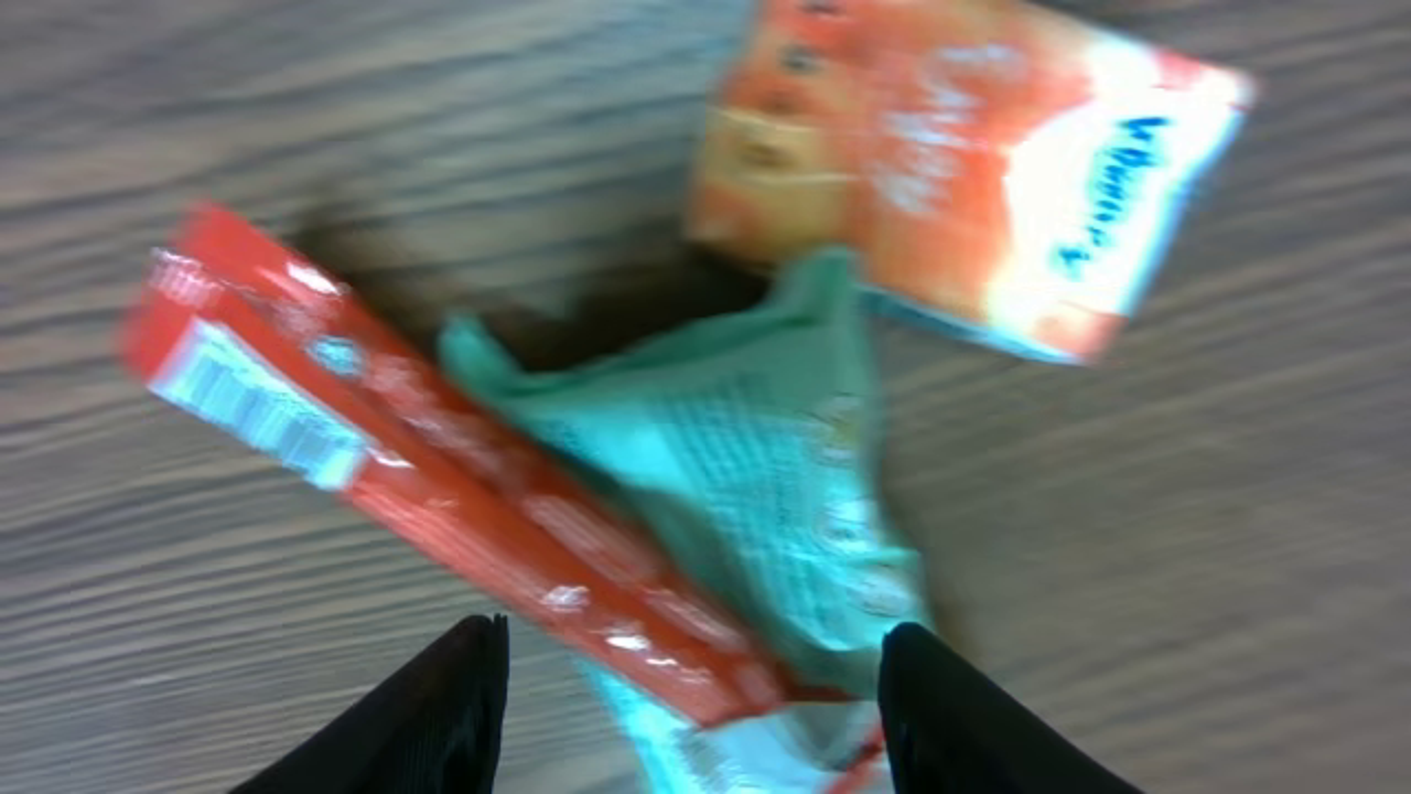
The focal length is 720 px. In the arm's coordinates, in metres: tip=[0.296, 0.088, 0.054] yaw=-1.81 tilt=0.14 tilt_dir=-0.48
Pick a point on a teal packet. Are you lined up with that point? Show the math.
Teal packet: pixel (713, 426)
Where the gripper would land: (692, 537)
Error right in the image ≈ 0.003 m
Error up in the image ≈ 0.021 m
Image right, in the arm's axes = (cos(yaw), sin(yaw)) = (cos(-1.81), sin(-1.81)) = (-0.237, -0.972)
Image up, in the arm's axes = (-sin(yaw), cos(yaw)) = (0.972, -0.237)
Move = error right × image right + error up × image up = 0.003 × (-0.237, -0.972) + 0.021 × (0.972, -0.237) = (0.020, -0.008) m
New position = tip + move = (0.296, 0.088) + (0.020, -0.008) = (0.316, 0.080) m
Distance to move = √(0.020² + (-0.008)²) = 0.022 m
Lined up (within 0.02 m)? 0.022 ≥ 0.02, so no
